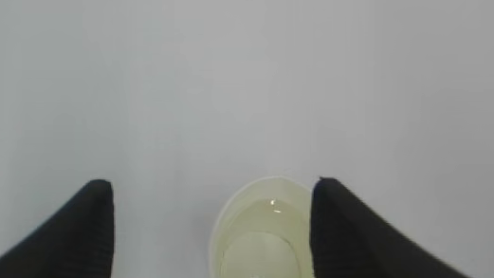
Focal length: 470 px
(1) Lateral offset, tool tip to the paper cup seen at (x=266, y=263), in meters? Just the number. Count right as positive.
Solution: 0.040
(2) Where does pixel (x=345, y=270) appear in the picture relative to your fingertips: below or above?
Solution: below
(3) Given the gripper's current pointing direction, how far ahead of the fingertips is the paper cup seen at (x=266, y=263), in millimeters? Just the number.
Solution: 156
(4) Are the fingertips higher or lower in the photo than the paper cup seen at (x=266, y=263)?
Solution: higher
